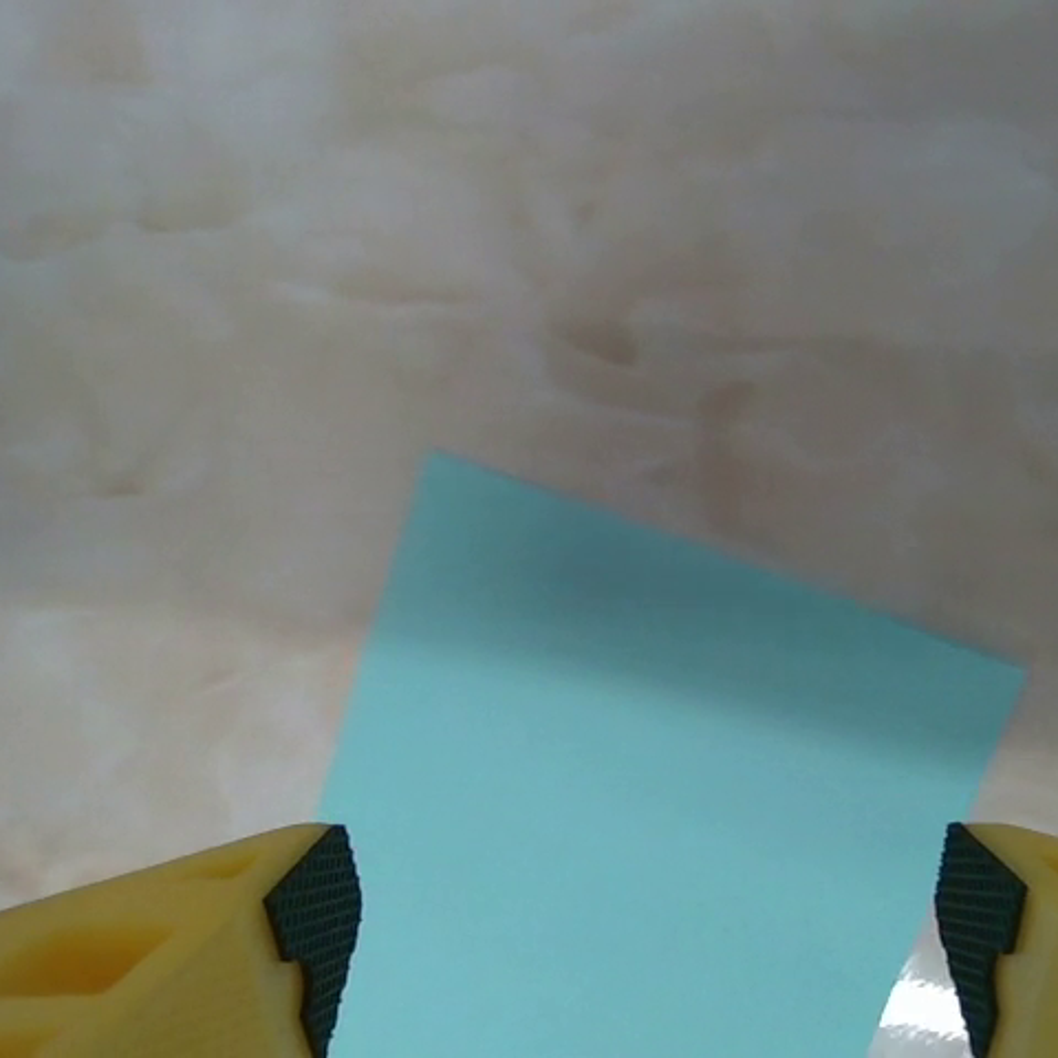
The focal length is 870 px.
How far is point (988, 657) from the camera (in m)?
0.125
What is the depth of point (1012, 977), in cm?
7.7
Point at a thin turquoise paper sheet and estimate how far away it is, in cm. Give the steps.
Position in the image: (651, 781)
Endpoints: (342, 738), (910, 943)
Apparent size = sqrt((910 - 342)**2 + (943 - 738)**2) = 604 px
Real size ~ 9.5 cm
Depth = focal length * real size / apparent size = 870 * 9.5 / 604 = 13.7 cm
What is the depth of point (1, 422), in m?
0.150
